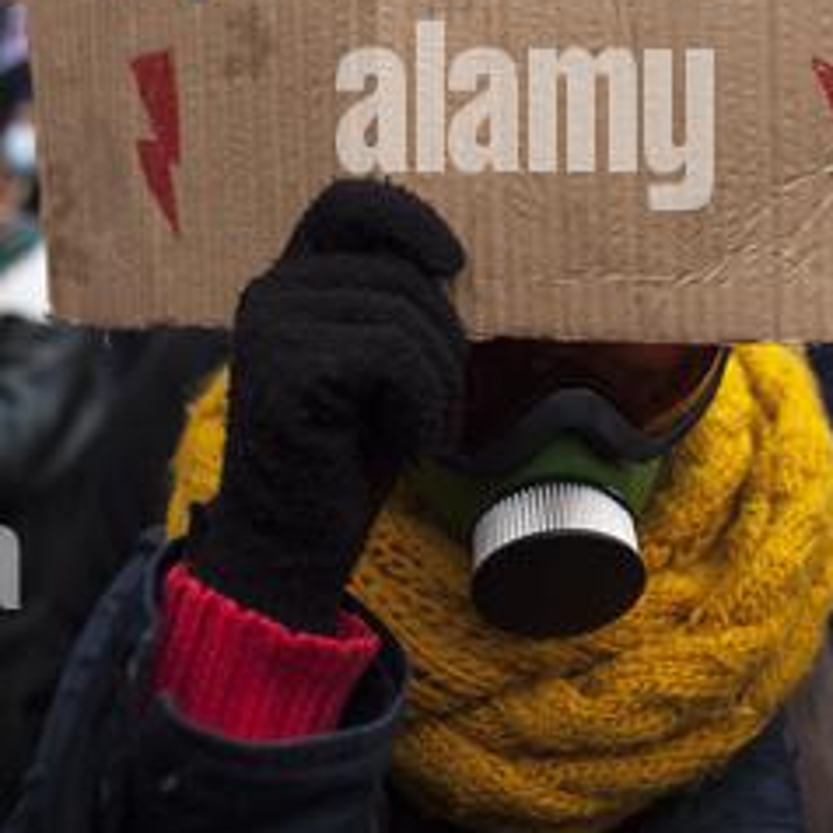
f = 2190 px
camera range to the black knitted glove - 96.7 centimeters.
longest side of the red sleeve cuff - 9.3 centimeters.
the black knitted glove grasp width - 10.0 centimeters.
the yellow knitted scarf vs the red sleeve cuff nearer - The red sleeve cuff.
